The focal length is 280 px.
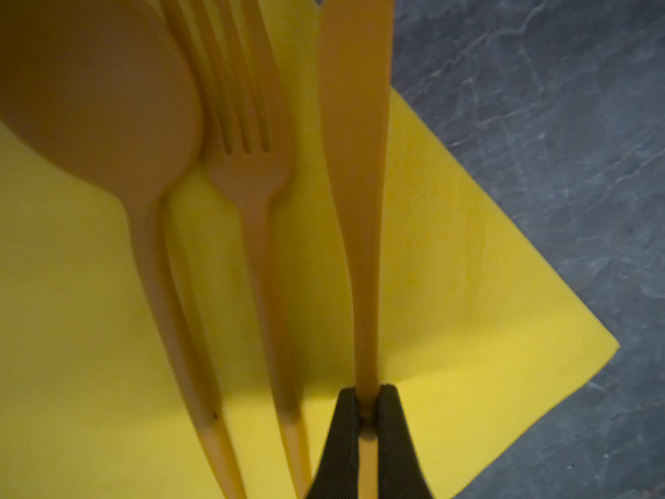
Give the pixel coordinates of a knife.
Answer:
(358, 173)

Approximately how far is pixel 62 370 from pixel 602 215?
18.3cm

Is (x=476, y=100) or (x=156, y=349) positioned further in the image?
(x=156, y=349)

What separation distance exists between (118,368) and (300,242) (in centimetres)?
7.2

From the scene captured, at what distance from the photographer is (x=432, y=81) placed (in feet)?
0.241

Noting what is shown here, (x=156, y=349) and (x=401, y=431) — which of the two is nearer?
(x=401, y=431)

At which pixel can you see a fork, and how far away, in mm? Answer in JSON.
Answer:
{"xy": [250, 173], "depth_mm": 77}

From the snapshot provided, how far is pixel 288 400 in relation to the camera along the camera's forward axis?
3.97 inches

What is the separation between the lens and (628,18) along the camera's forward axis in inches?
2.67

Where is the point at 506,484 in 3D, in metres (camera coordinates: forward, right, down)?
(0.129, 0.085, 0.106)

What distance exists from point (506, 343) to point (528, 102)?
0.258ft

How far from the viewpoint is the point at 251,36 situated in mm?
66

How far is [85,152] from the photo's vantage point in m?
0.072

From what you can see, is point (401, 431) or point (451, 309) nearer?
point (401, 431)

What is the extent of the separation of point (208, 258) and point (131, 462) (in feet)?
0.276

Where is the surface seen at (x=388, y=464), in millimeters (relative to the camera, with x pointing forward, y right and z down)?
(63, 13, 45)

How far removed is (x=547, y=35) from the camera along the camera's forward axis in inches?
2.74

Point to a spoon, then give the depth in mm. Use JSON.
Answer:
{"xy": [86, 86], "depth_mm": 66}

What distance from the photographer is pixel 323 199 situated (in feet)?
0.270

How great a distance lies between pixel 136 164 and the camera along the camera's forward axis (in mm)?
73
